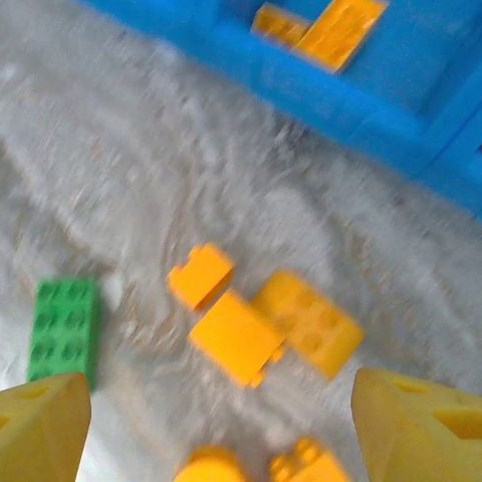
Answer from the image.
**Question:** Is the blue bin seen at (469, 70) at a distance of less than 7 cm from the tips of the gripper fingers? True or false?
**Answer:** false

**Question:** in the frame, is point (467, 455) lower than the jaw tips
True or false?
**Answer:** true

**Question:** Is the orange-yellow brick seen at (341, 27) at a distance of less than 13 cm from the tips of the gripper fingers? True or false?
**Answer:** false

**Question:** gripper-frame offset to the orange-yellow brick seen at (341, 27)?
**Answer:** right by 8.2 cm, up by 9.0 cm, forward by 22.2 cm

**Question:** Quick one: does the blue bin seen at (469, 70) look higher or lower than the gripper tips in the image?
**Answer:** higher

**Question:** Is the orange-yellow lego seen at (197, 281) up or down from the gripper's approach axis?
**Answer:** down

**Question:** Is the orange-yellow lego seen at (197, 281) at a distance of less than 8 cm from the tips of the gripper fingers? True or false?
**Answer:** false

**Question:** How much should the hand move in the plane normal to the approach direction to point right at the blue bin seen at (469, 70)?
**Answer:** right by 11.2 cm, up by 6.7 cm

